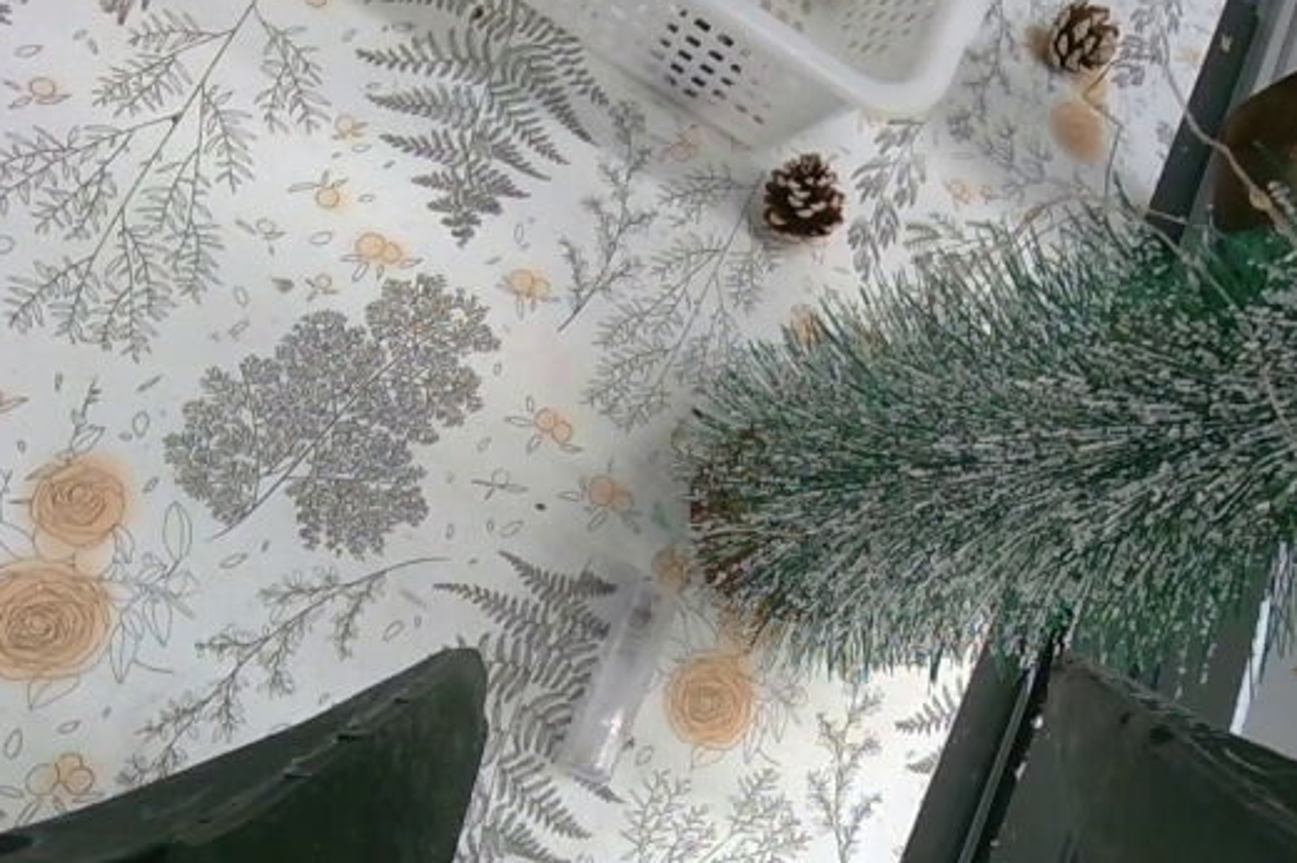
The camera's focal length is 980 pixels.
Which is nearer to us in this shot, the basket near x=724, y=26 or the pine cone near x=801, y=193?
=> The basket.
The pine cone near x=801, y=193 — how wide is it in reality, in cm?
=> About 4 cm.
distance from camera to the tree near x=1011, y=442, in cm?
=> About 22 cm.
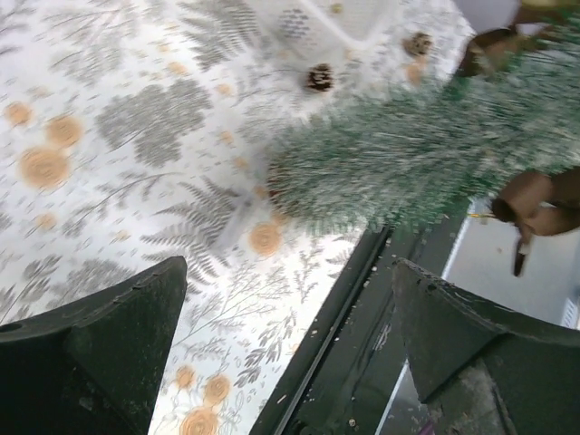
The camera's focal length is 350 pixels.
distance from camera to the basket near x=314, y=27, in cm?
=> About 42 cm.
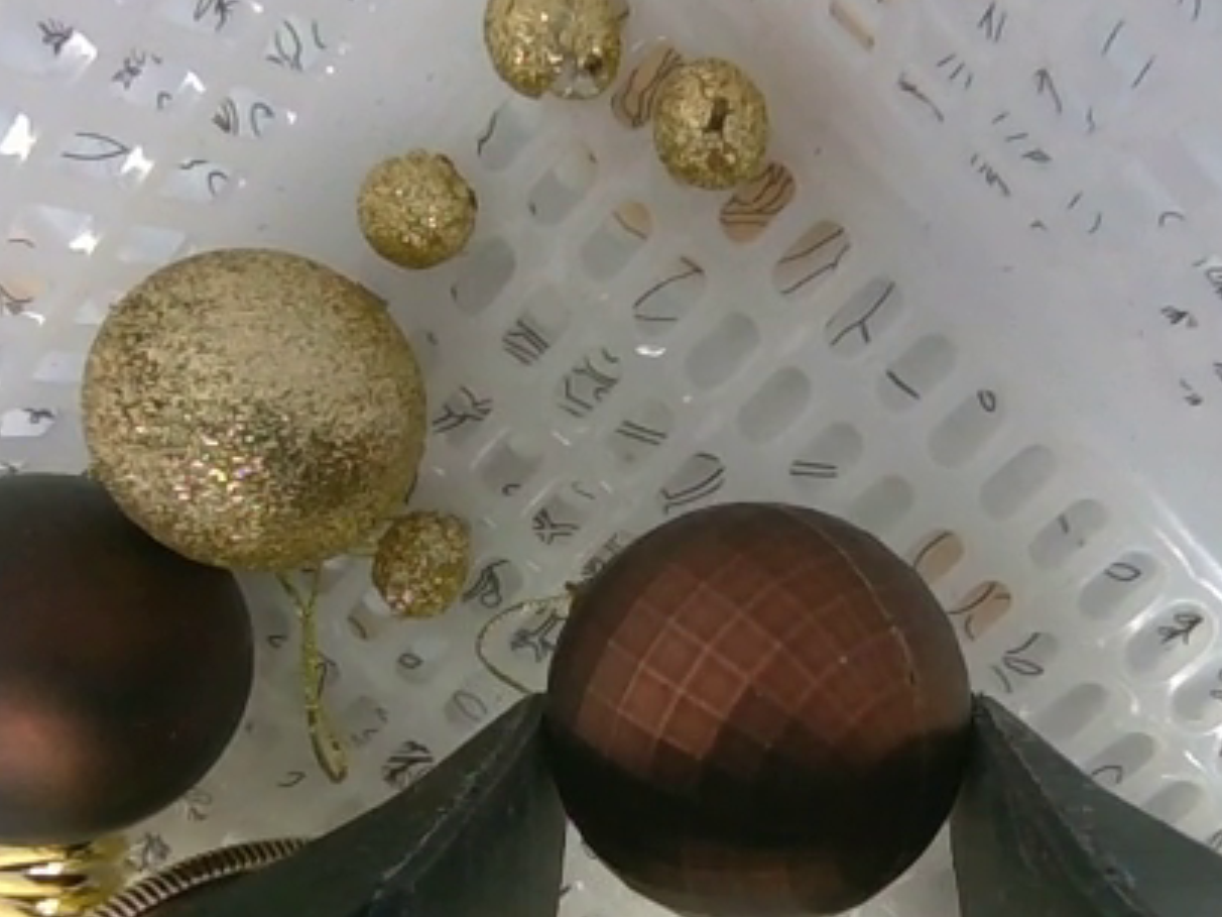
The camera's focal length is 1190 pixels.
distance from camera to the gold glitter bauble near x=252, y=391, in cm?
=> About 13 cm.
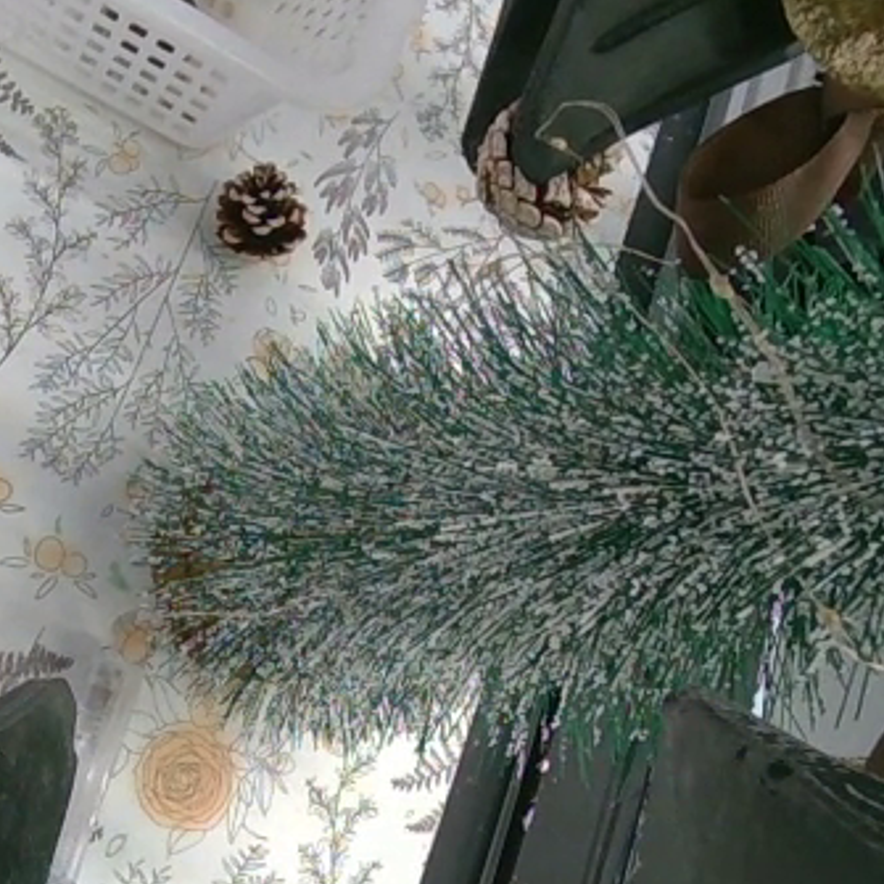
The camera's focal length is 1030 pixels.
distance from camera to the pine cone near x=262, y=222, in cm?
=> About 42 cm.
